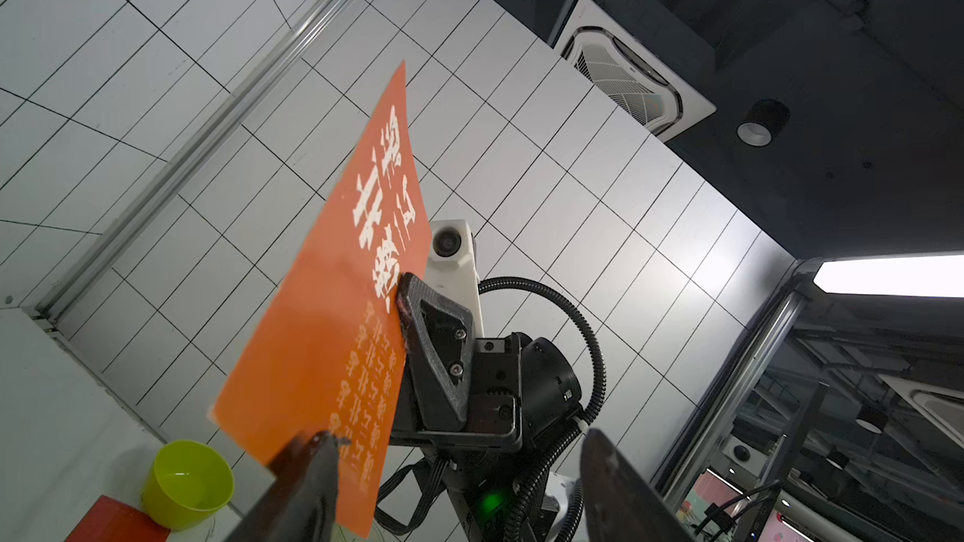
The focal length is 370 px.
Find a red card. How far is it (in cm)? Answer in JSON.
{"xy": [313, 378], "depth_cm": 9.8}
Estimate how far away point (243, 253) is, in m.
0.689
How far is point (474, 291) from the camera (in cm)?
27.2
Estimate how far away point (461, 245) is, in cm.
27.4
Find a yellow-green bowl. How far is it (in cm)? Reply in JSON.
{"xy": [202, 477], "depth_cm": 55.0}
